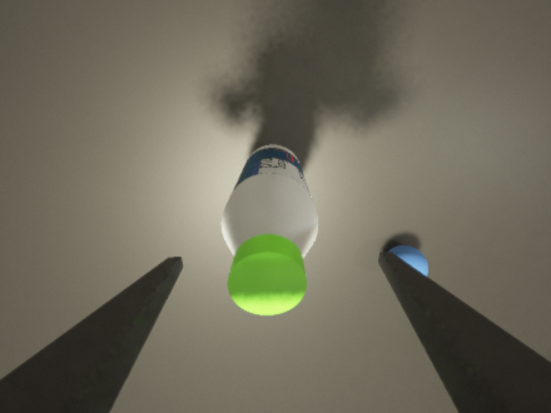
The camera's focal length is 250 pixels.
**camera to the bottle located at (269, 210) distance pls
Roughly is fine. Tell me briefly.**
I'd say 114 mm.

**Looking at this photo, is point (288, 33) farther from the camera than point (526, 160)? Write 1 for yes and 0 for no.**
0

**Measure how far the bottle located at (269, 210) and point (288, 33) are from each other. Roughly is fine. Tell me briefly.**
Straight line: 155 mm.

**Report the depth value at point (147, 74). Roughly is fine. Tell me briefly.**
The depth is 204 mm.

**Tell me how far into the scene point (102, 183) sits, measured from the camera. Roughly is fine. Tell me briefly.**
About 241 mm.

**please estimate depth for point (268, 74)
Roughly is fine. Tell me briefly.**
The depth is 202 mm.

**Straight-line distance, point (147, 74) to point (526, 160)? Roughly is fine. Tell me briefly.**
About 349 mm apart.

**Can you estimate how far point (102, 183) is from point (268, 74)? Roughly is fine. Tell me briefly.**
Roughly 179 mm.

